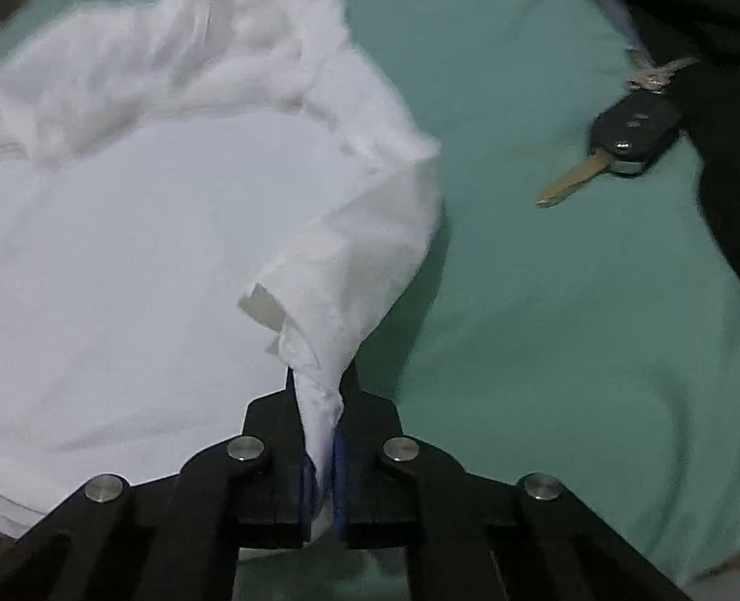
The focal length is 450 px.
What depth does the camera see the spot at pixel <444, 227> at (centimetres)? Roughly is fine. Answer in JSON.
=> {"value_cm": 18}
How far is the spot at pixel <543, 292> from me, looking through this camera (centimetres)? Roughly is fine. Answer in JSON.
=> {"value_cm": 15}
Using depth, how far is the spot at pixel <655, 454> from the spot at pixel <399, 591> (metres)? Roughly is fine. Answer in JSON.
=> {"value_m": 0.09}
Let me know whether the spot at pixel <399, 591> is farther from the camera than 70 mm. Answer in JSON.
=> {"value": true}
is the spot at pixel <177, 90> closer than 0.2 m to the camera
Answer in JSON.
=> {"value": false}
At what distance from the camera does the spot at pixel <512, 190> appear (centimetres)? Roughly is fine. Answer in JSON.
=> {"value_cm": 18}
